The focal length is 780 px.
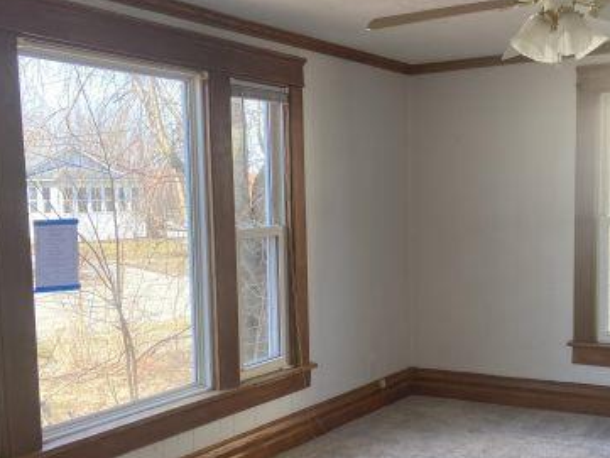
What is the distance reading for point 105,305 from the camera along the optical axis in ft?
11.9

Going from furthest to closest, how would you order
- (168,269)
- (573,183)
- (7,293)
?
1. (573,183)
2. (168,269)
3. (7,293)

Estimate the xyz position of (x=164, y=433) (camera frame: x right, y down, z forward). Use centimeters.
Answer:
(-66, 97, 373)

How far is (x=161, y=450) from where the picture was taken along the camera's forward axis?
3.74 m

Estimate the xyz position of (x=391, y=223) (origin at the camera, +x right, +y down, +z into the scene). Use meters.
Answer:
(0.61, -0.04, 5.48)

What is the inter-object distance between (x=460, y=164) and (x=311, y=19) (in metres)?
1.76

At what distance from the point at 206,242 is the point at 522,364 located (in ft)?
8.04

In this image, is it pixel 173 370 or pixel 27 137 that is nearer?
pixel 27 137

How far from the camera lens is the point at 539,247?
5.10 metres

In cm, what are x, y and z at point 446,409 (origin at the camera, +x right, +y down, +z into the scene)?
(96, 123, 518)

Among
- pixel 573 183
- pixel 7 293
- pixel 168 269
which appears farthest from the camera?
pixel 573 183

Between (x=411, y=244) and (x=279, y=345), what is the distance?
157cm

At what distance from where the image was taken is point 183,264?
398 centimetres

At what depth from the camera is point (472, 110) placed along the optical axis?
5356mm

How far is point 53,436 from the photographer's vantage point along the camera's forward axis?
3.34 meters

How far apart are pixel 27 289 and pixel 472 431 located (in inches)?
108

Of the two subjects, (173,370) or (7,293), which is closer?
(7,293)

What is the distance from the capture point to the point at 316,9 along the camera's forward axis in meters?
3.94

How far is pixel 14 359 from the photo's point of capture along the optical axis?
124 inches

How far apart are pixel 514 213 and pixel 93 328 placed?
2.91 meters

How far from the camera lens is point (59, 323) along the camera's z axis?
343 centimetres

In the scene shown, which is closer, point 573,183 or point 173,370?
point 173,370

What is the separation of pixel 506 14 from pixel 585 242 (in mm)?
1667
